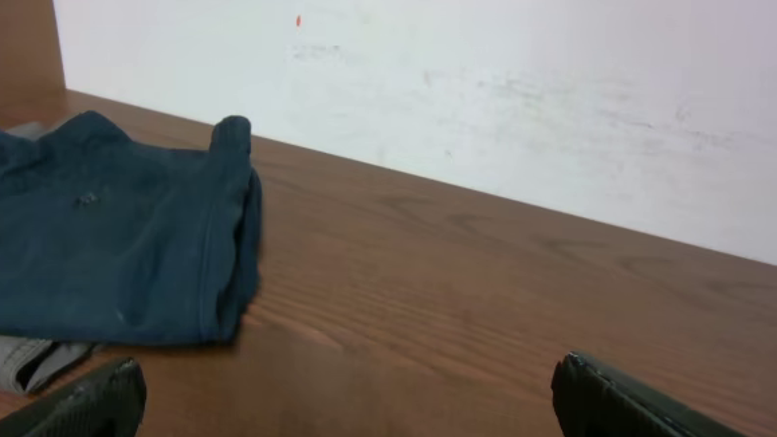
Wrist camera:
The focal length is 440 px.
| the blue cloth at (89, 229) left/right of gripper | left |
| remaining stroke from the fingertips to the blue cloth (inches) | 8.7 |
